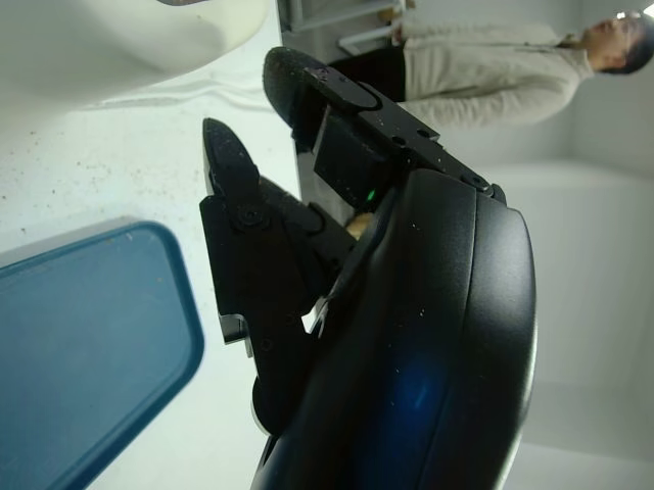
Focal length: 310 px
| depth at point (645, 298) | 8.7 feet. |
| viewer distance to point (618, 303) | 9.0 feet. |
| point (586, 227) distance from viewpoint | 8.9 feet. |
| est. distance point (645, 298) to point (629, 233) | 2.0 feet. |
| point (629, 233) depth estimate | 8.6 feet. |
